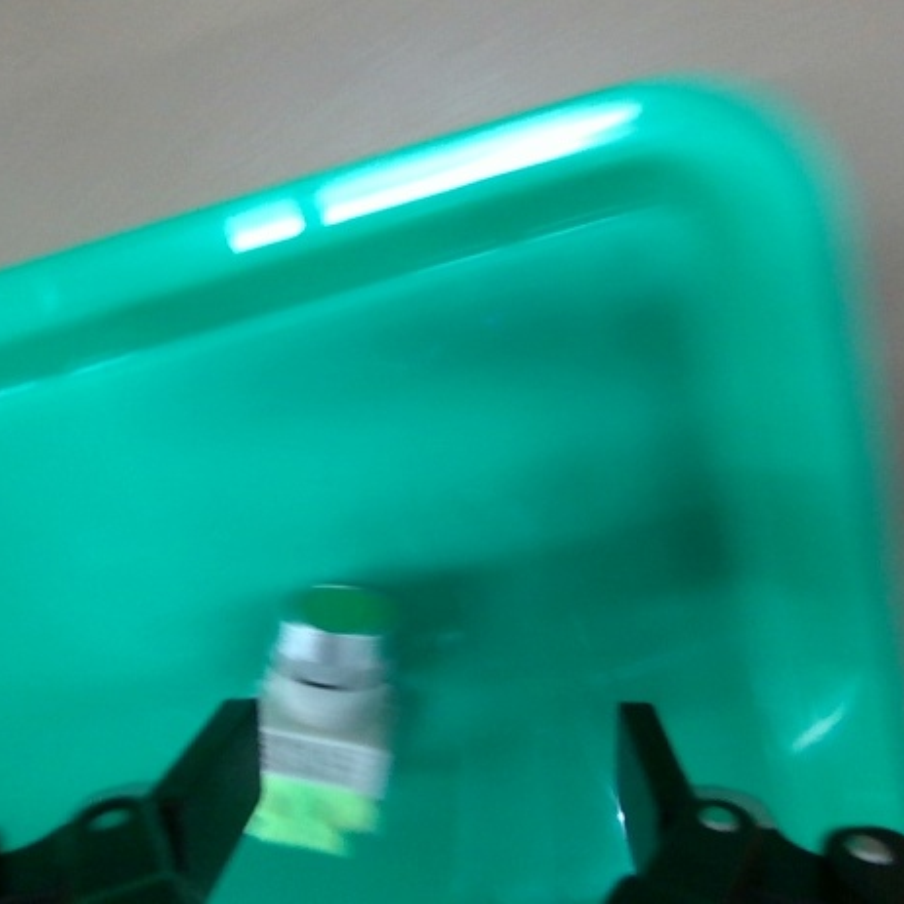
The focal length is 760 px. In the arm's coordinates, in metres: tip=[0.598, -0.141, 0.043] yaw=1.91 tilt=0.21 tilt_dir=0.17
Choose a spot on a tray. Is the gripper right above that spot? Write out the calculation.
Tray: at (637, 358)
Where the gripper would land: (454, 622)
Offset right in the image ≈ 0.048 m
Offset up in the image ≈ 0.073 m
Image right, in the arm's axes = (cos(yaw), sin(yaw)) = (cos(1.91), sin(1.91)) = (-0.333, 0.943)
Image up, in the arm's axes = (-sin(yaw), cos(yaw)) = (-0.943, -0.333)
Move = offset right · image right + offset up · image up = 0.048 · (-0.333, 0.943) + 0.073 · (-0.943, -0.333) = (-0.085, 0.021) m
Target = tip + move = (0.598, -0.141) + (-0.085, 0.021) = (0.513, -0.120) m
Length of the move = √((-0.085)² + 0.021²) = 0.088 m
Lined up (within 0.02 m)? 0.088 ≥ 0.02, so no
